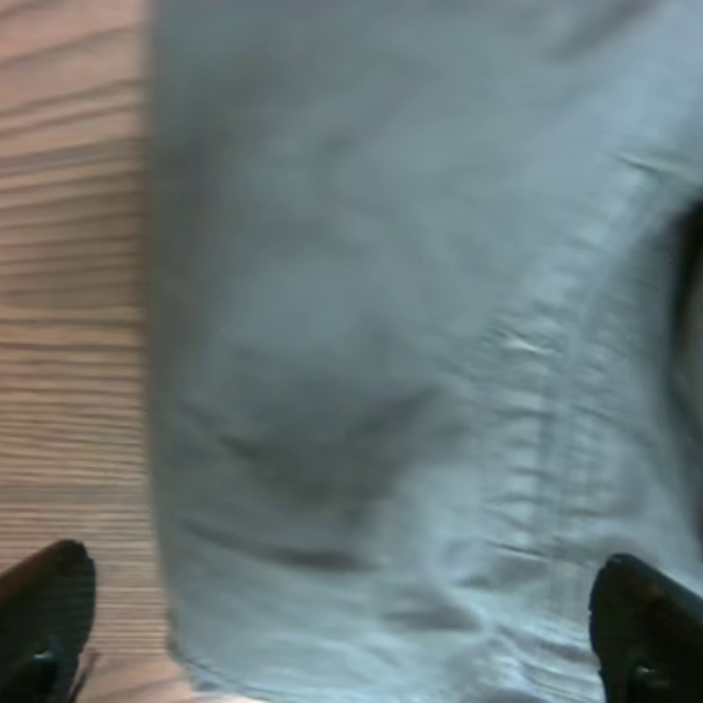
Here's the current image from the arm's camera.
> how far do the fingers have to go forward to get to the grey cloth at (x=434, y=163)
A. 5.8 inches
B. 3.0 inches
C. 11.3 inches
A. 5.8 inches
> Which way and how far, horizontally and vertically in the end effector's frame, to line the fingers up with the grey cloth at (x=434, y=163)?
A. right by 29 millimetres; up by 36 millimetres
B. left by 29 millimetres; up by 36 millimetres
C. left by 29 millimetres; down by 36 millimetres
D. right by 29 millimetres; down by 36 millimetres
A. right by 29 millimetres; up by 36 millimetres
